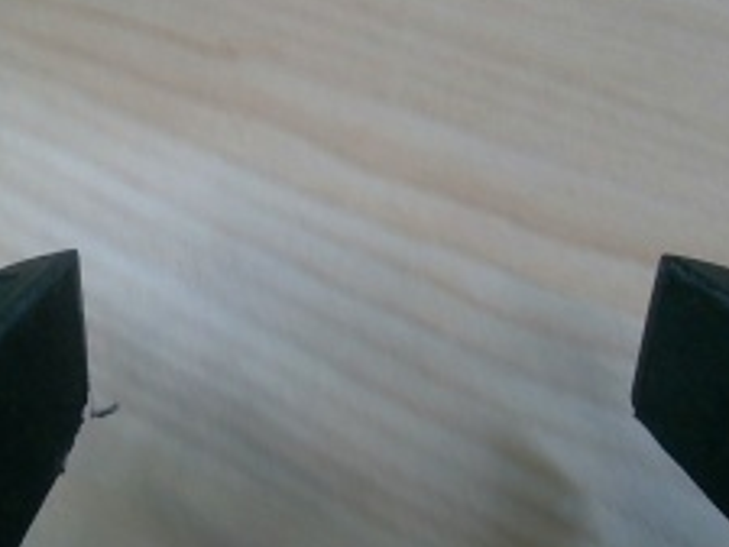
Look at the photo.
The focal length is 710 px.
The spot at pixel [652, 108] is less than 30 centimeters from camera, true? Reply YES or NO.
YES

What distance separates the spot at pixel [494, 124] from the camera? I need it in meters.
0.160

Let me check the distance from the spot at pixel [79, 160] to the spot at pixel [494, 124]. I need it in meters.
0.091

